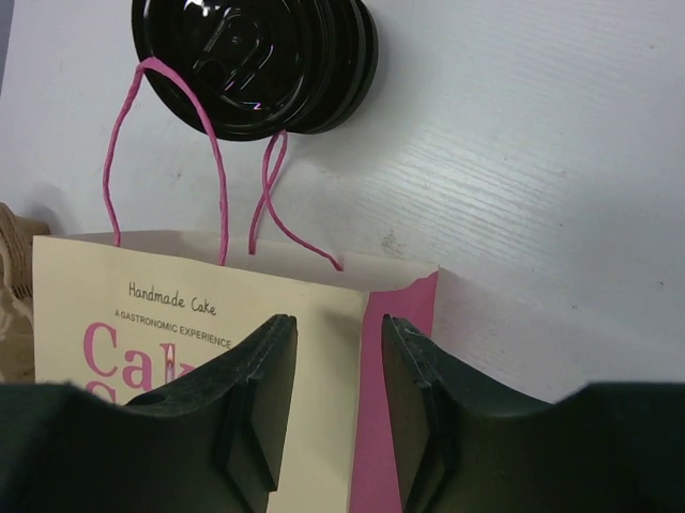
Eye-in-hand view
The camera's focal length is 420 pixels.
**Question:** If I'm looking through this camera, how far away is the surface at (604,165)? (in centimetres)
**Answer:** It's 21.4 cm away.

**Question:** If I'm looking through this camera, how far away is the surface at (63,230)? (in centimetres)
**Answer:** It's 42.4 cm away.

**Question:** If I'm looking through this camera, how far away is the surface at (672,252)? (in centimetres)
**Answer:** It's 20.4 cm away.

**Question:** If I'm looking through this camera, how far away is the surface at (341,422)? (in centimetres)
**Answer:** It's 16.8 cm away.

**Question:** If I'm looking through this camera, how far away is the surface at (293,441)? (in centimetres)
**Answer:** It's 17.9 cm away.

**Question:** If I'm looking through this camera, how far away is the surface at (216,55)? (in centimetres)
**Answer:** It's 20.5 cm away.

